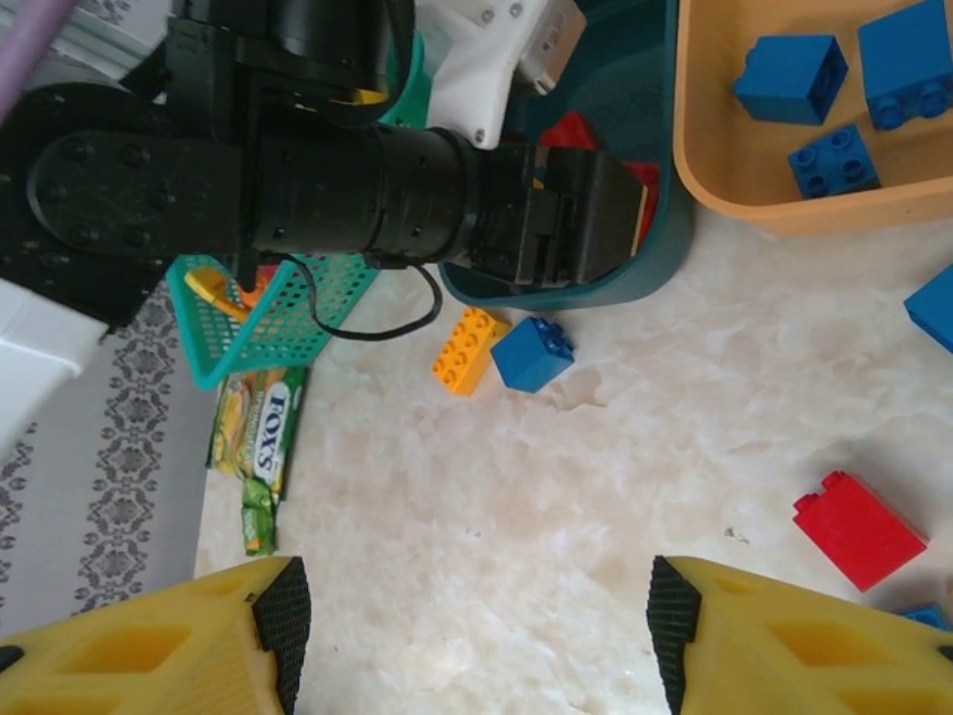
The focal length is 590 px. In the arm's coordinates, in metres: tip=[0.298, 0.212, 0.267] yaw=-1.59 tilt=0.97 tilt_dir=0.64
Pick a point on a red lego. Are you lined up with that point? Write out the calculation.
Red lego: pixel (858, 532)
Where the gripper would land, going straight down: (819, 538)
Offset right in the picture ≈ 0.015 m
Offset up in the picture ≈ 0.002 m
Picture right, in the arm's axes = (cos(yaw), sin(yaw)) = (cos(-1.59), sin(-1.59)) = (-0.019, -1.000)
Picture up, in the arm's axes = (-sin(yaw), cos(yaw)) = (1.000, -0.019)
Move = offset right × picture right + offset up × picture up = 0.015 × (-0.019, -1.000) + 0.002 × (1.000, -0.019) = (0.002, -0.015) m
New position = tip + move = (0.298, 0.212) + (0.002, -0.015) = (0.300, 0.197) m
Length of the move = √(0.002² + (-0.015)²) = 0.015 m
Lined up (within 0.02 m)? 0.015 < 0.02, so yes
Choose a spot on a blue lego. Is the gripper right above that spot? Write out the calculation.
Blue lego: pixel (795, 73)
Where the gripper would land, going straight down: (819, 538)
Offset right in the picture ≈ 0.023 m (measured parallel to the ground, though from here the point appears left of the landing spot)
Offset up in the picture ≈ 0.224 m
Picture right, in the arm's axes = (cos(yaw), sin(yaw)) = (cos(-1.59), sin(-1.59)) = (-0.019, -1.000)
Picture up, in the arm's axes = (-sin(yaw), cos(yaw)) = (1.000, -0.019)
Move = offset right × picture right + offset up × picture up = 0.023 × (-0.019, -1.000) + 0.224 × (1.000, -0.019) = (0.224, -0.027) m
New position = tip + move = (0.298, 0.212) + (0.224, -0.027) = (0.522, 0.185) m
Length of the move = √(0.224² + (-0.027)²) = 0.226 m
Lined up (within 0.02 m)? 0.226 ≥ 0.02, so no
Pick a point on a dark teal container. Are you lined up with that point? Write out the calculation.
Dark teal container: pixel (617, 81)
Where the gripper would land, going straight down: (819, 538)
Offset right in the picture ≈ -0.088 m
Offset up in the picture ≈ 0.300 m
Picture right, in the arm's axes = (cos(yaw), sin(yaw)) = (cos(-1.59), sin(-1.59)) = (-0.019, -1.000)
Picture up, in the arm's axes = (-sin(yaw), cos(yaw)) = (1.000, -0.019)
Move = offset right × picture right + offset up × picture up = -0.088 × (-0.019, -1.000) + 0.300 × (1.000, -0.019) = (0.302, 0.082) m
New position = tip + move = (0.298, 0.212) + (0.302, 0.082) = (0.600, 0.294) m
Length of the move = √(0.302² + 0.082²) = 0.313 m
Lined up (within 0.02 m)? 0.313 ≥ 0.02, so no
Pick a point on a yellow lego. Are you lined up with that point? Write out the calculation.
Yellow lego: pixel (462, 365)
Where the gripper would land, going straight down: (819, 538)
Offset right in the picture ≈ -0.218 m
Offset up in the picture ≈ 0.118 m
Picture right, in the arm's axes = (cos(yaw), sin(yaw)) = (cos(-1.59), sin(-1.59)) = (-0.019, -1.000)
Picture up, in the arm's axes = (-sin(yaw), cos(yaw)) = (1.000, -0.019)
Move = offset right × picture right + offset up × picture up = -0.218 × (-0.019, -1.000) + 0.118 × (1.000, -0.019) = (0.122, 0.216) m
New position = tip + move = (0.298, 0.212) + (0.122, 0.216) = (0.420, 0.428) m
Length of the move = √(0.122² + 0.216²) = 0.248 m
Lined up (within 0.02 m)? 0.248 ≥ 0.02, so no
